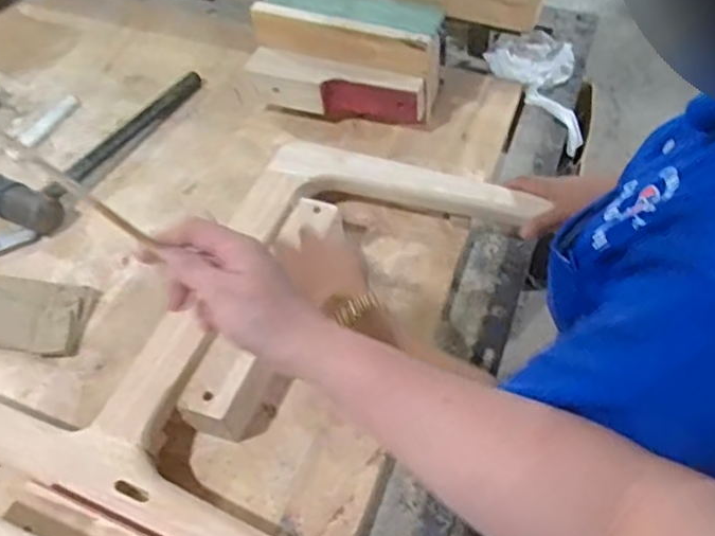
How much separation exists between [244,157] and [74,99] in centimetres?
28.3

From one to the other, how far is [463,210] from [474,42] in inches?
13.85

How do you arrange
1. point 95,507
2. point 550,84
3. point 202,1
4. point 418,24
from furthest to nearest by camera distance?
1. point 202,1
2. point 550,84
3. point 418,24
4. point 95,507

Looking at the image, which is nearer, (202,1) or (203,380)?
(203,380)

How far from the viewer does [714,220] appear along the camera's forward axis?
31.0cm

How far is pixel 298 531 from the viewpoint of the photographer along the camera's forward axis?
1.963 feet

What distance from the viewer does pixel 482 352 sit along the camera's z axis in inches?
27.80

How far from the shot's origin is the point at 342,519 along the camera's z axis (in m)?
0.601

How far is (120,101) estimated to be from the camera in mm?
983

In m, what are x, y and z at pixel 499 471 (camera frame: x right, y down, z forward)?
(0.078, 0.111, 0.335)

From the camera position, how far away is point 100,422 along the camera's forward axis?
0.623 m

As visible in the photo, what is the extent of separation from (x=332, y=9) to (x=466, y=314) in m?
0.448

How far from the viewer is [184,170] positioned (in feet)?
2.951

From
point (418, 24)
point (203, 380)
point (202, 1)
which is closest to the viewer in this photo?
point (203, 380)

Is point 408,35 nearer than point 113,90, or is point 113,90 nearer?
point 408,35

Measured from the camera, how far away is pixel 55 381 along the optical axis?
2.370ft

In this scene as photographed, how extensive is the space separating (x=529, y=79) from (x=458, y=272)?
0.356 meters

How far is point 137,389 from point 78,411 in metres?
0.099

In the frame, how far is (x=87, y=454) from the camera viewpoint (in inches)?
23.83

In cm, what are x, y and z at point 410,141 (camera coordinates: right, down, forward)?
(7.7, -17.7, 89.7)

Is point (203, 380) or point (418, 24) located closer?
point (203, 380)

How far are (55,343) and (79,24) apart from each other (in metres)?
0.605

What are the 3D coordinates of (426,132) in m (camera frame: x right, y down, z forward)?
(0.099, -0.189, 0.894)
